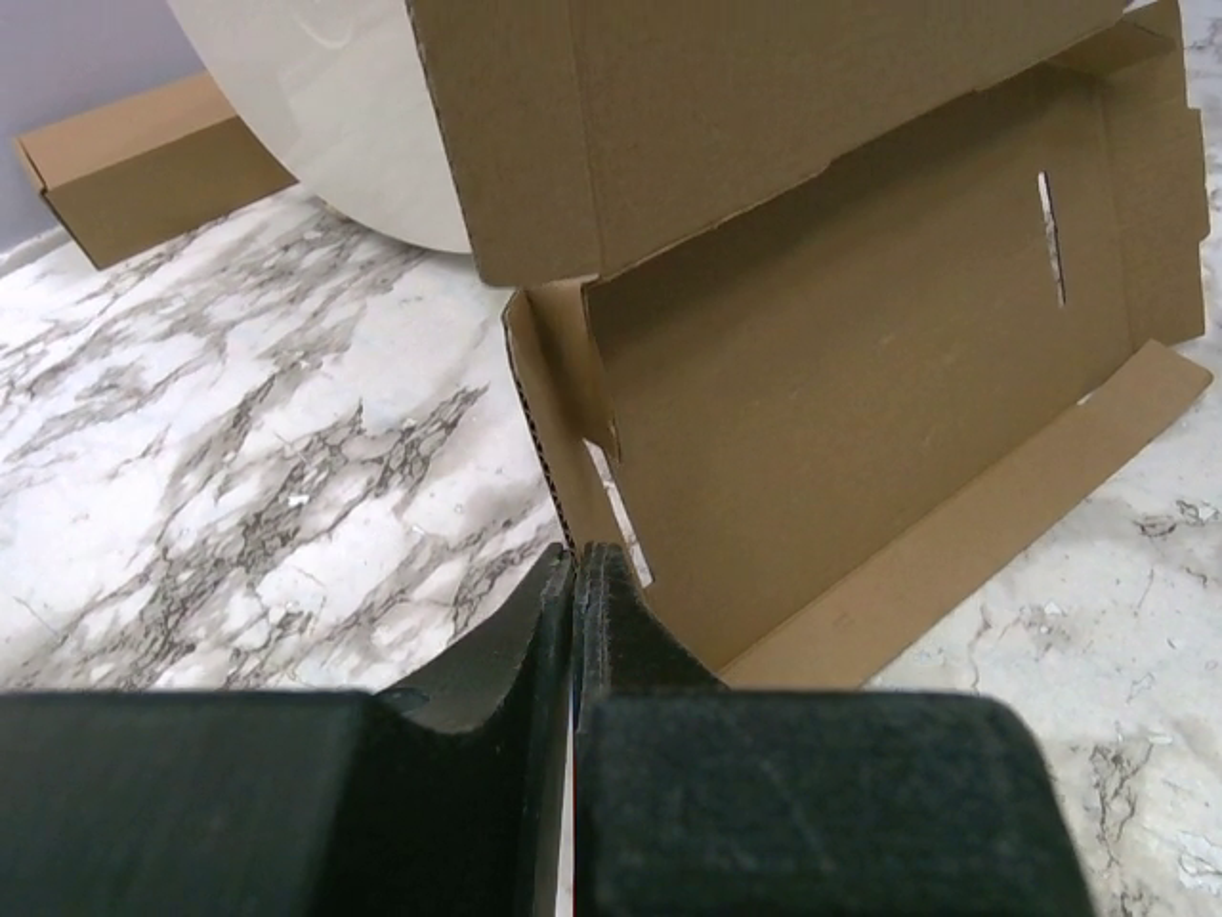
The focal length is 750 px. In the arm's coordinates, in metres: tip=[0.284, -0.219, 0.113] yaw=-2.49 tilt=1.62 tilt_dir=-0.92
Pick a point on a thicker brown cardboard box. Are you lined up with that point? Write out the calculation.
Thicker brown cardboard box: pixel (138, 170)
Spot straight below the gripper: (635, 758)
Offset right in the picture ≈ -0.270 m
Offset up in the picture ≈ 0.323 m
Picture right, in the arm's axes = (cos(yaw), sin(yaw)) = (cos(-2.49), sin(-2.49)) = (-0.795, -0.606)
Picture up, in the arm's axes = (-sin(yaw), cos(yaw)) = (0.606, -0.795)
Move = offset right * picture right + offset up * picture up = -0.270 * (-0.795, -0.606) + 0.323 * (0.606, -0.795) = (0.410, -0.093) m
Goal = tip + move = (0.284, -0.219) + (0.410, -0.093) = (0.694, -0.312) m
Length of the move = sqrt(0.410^2 + (-0.093)^2) = 0.420 m
Lined up (within 0.02 m)? 0.420 >= 0.02, so no
